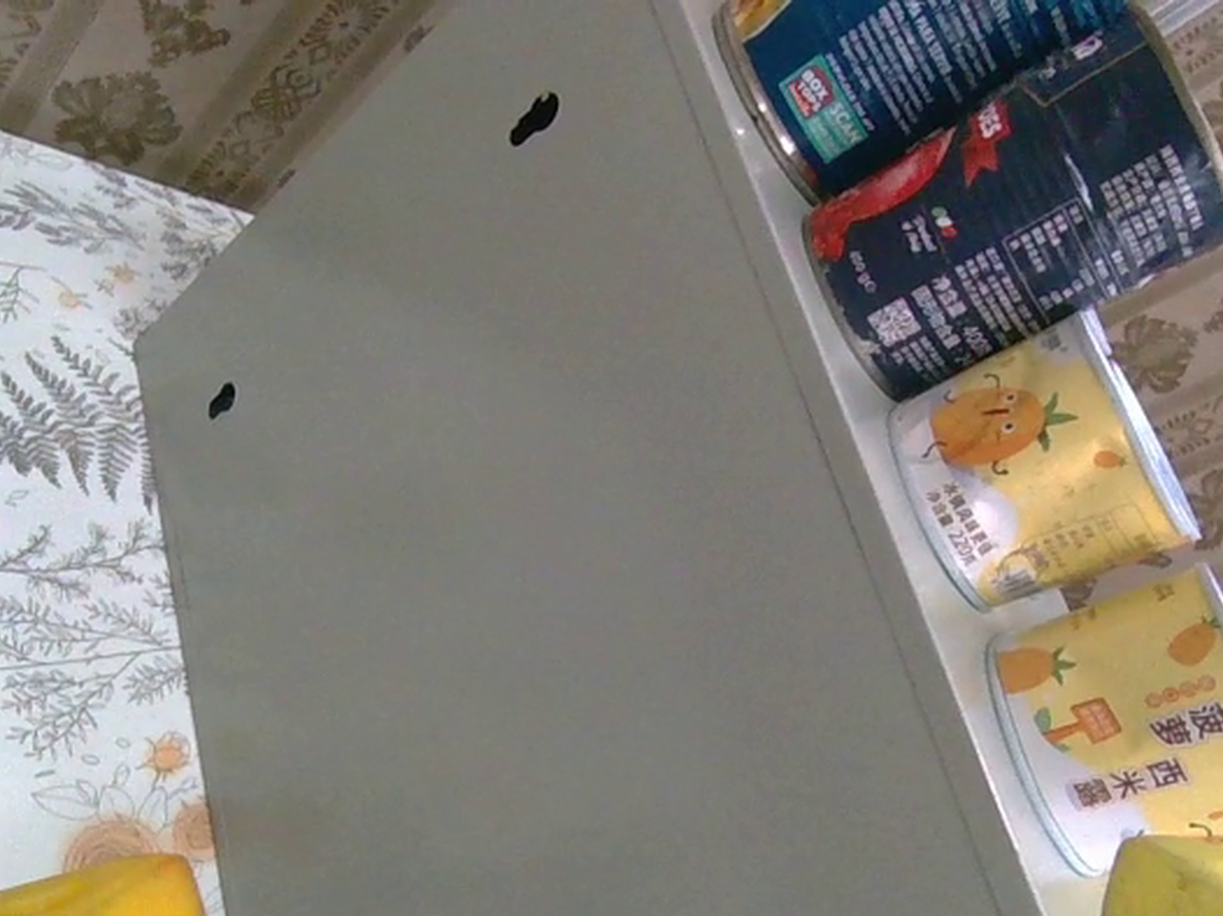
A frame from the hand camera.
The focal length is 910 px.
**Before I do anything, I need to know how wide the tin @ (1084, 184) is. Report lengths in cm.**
roughly 6.4 centimeters

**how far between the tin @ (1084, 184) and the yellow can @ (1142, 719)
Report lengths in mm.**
roughly 146 millimeters

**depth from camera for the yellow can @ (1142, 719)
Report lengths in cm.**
roughly 23.8 centimeters

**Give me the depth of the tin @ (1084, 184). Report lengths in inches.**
roughly 9.7 inches

